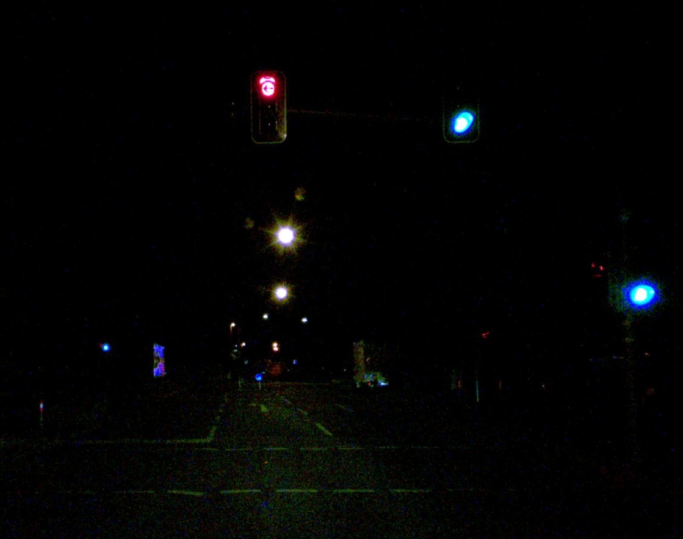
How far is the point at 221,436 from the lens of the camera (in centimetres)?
1258

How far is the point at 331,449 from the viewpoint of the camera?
427 inches

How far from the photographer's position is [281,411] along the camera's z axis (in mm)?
20222

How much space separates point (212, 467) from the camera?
869 cm

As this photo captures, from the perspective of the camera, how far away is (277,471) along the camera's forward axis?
834 cm

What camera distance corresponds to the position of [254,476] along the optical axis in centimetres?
791

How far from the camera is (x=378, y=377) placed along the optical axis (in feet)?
103

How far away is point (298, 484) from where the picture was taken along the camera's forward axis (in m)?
7.47

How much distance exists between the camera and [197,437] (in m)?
12.5

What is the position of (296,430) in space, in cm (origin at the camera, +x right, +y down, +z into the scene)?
(-111, 391, 1424)
